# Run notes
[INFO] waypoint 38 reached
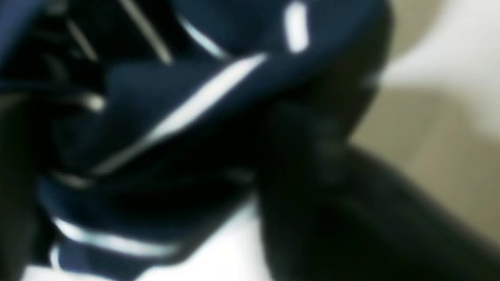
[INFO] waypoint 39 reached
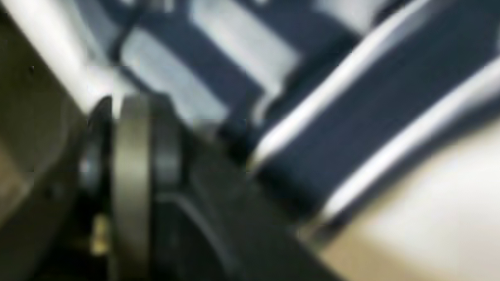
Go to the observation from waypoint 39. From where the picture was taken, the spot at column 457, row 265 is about 16.1 centimeters away.
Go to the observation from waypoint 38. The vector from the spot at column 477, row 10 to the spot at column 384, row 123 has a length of 3.1 centimeters.
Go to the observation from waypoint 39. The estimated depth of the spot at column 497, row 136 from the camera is 16.1 centimeters.
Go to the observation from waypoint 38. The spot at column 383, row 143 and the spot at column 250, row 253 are 4.6 centimeters apart.
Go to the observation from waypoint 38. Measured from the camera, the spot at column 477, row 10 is 11.6 centimeters away.
